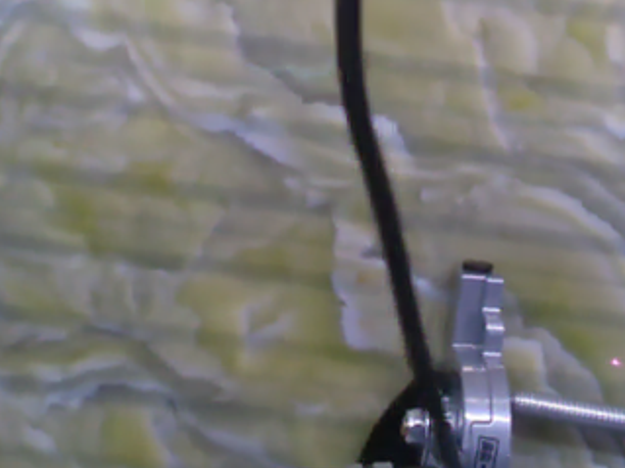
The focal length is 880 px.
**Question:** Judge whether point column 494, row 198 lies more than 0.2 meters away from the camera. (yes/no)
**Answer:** yes

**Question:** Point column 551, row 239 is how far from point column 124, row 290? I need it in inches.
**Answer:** 9 inches

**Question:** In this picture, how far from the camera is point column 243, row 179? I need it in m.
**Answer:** 0.48 meters

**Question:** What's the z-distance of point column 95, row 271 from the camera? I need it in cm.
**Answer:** 49 centimeters

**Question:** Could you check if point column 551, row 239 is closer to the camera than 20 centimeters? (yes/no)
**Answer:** no

